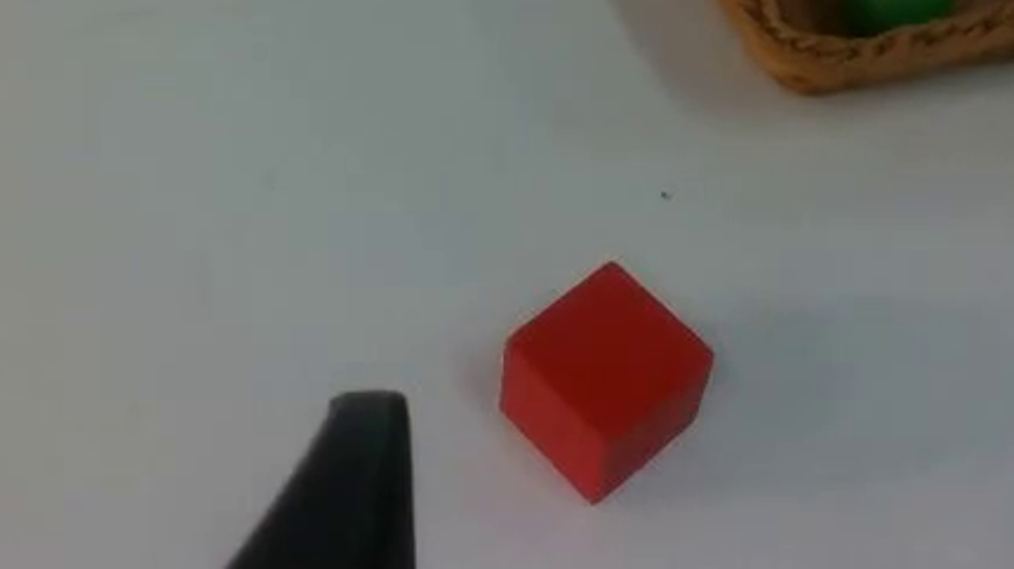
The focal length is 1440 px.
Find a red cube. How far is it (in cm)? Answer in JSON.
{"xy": [605, 372], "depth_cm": 45.4}
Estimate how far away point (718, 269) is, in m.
0.537
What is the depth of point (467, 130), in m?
0.576
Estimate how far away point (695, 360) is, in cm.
45.8
